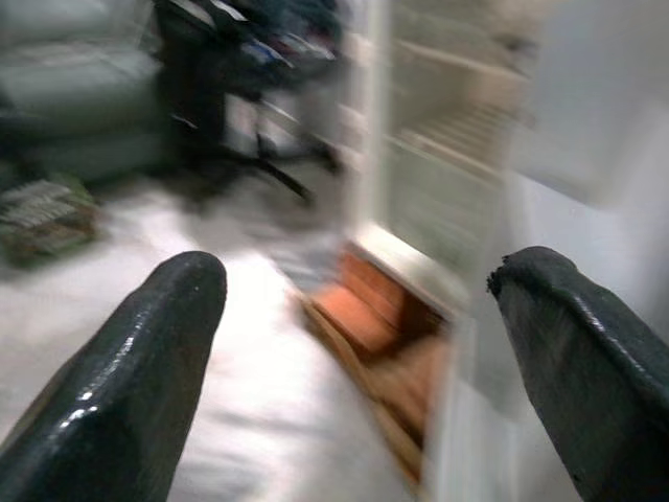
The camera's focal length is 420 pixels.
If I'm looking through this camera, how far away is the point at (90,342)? The camera is 0.063 m from the point at (90,342).
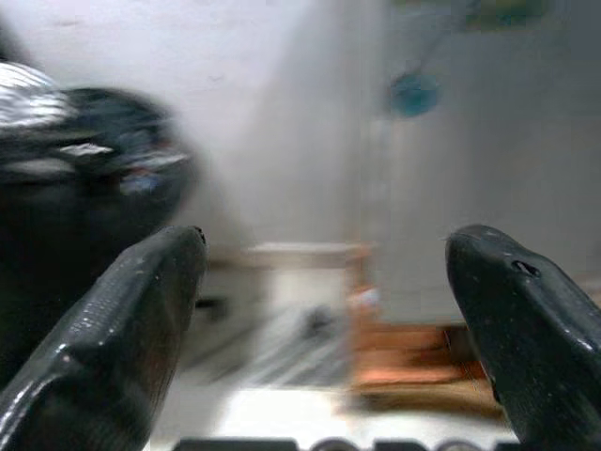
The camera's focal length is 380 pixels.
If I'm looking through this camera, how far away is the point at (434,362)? The camera is 0.896 m from the point at (434,362).
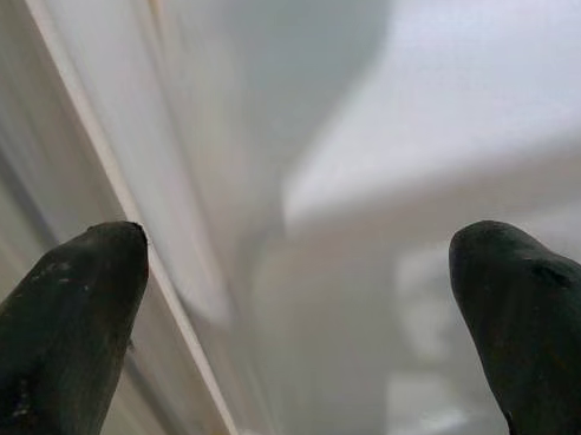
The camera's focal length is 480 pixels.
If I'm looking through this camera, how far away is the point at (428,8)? The camera is 0.157 m from the point at (428,8).
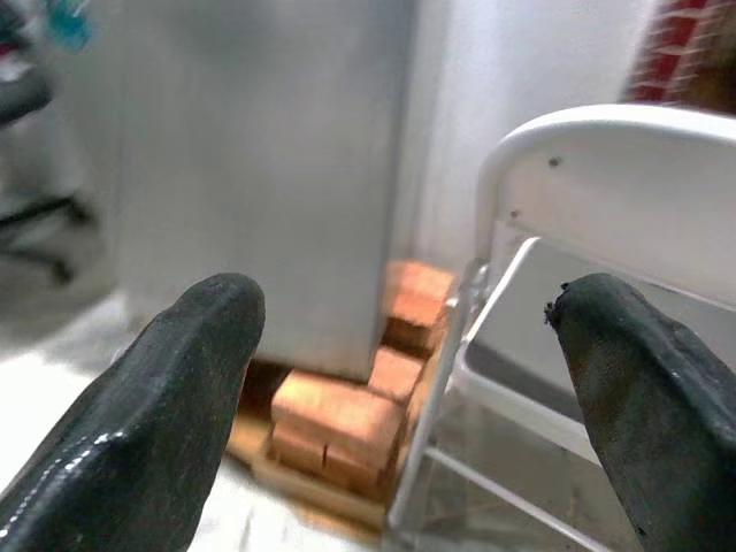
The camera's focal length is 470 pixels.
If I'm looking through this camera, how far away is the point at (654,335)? The camera is 0.073 m from the point at (654,335).
